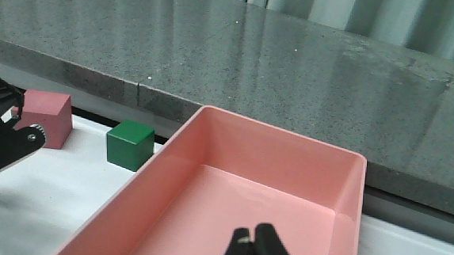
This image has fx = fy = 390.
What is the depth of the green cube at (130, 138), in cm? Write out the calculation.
Physical size ≈ 6.9 cm
Endpoints: (122, 166), (136, 122)
Apparent size = √((136 - 122)² + (166 - 122)²) = 46 px
Depth = focal length · physical size / apparent size = 390 · 6.9 / 46 = 58.5 cm
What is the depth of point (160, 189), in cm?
47.2
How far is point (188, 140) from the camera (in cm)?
51.9
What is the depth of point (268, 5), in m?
1.113
